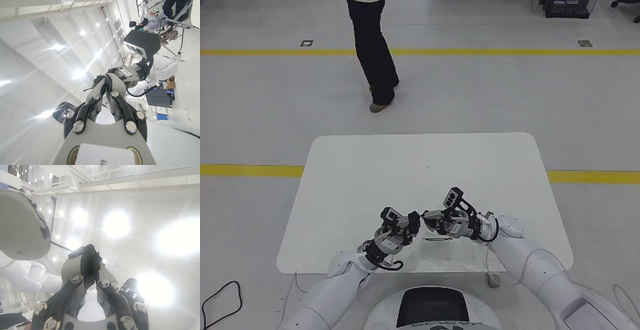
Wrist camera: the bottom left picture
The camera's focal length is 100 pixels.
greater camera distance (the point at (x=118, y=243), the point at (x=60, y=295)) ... The point at (x=118, y=243).
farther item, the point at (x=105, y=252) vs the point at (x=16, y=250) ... The point at (x=105, y=252).
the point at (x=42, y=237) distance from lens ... 0.08 m.
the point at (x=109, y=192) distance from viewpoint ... 5.42 m.
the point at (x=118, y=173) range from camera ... 4.81 m.
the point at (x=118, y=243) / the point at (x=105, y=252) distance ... 0.87 m.
